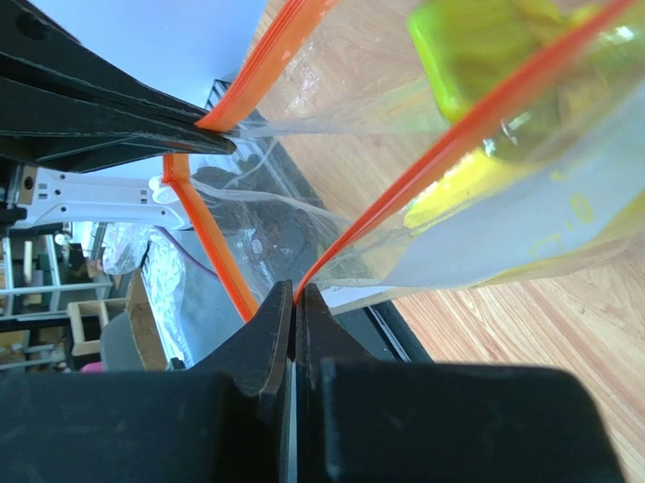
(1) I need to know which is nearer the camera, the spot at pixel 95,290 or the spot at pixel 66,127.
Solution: the spot at pixel 66,127
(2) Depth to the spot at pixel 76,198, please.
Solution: 43.5 centimeters
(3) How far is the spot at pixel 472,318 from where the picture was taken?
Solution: 41.9 centimeters
